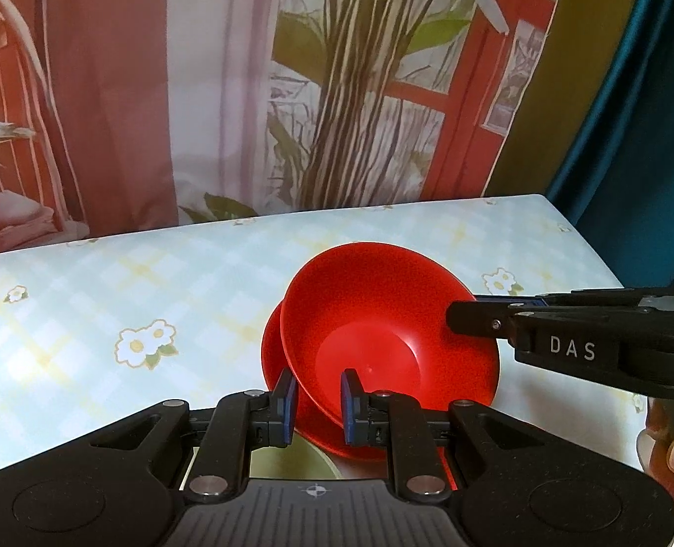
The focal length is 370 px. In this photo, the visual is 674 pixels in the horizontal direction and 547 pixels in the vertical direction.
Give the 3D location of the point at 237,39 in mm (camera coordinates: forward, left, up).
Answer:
(258, 81, 201)

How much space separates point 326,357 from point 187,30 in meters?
0.278

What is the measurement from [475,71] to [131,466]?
423 mm

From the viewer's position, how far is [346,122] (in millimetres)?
350

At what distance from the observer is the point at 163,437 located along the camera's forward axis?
71 millimetres

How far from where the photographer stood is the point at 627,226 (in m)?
0.393

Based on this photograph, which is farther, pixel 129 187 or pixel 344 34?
pixel 129 187

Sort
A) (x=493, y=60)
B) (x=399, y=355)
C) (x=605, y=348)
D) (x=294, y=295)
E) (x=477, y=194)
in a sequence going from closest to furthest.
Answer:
(x=605, y=348)
(x=294, y=295)
(x=399, y=355)
(x=493, y=60)
(x=477, y=194)

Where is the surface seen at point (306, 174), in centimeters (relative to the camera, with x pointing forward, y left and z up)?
(38.9, 3.2, 10.8)

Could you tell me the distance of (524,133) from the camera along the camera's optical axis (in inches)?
17.05

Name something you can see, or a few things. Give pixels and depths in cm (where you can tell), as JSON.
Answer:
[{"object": "pale green dish", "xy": [295, 464], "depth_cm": 15.5}, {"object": "teal curtain", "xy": [659, 104]}, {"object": "table", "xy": [78, 311], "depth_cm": 22.6}]

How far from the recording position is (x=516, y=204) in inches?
17.62

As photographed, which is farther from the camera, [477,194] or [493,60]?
[477,194]

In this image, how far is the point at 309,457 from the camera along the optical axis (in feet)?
0.502

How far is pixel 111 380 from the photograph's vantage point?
0.199m

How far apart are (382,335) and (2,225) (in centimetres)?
42.0

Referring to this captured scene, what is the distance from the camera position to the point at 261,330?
25.0cm

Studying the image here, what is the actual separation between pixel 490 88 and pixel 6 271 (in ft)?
1.745
